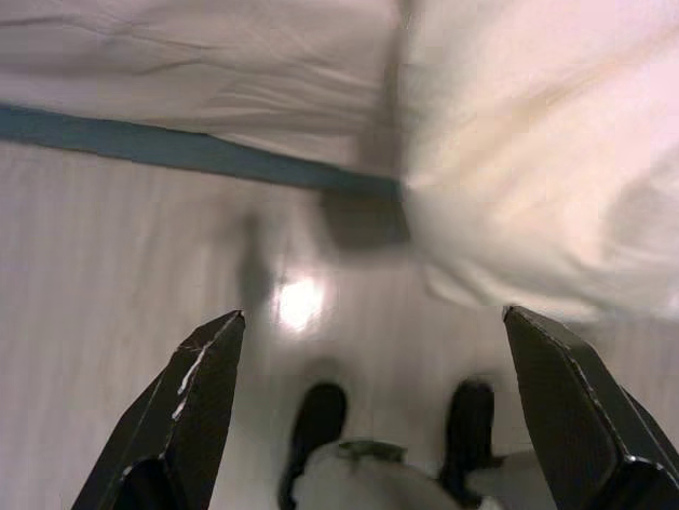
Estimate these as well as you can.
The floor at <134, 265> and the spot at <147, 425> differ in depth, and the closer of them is the spot at <147, 425>.
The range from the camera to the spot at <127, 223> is sixty-six centimetres.
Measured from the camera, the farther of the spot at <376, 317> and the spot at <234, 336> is the spot at <376, 317>.
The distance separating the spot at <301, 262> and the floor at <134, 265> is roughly twenty-five centimetres.
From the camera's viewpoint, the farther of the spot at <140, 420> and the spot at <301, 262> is the spot at <301, 262>.
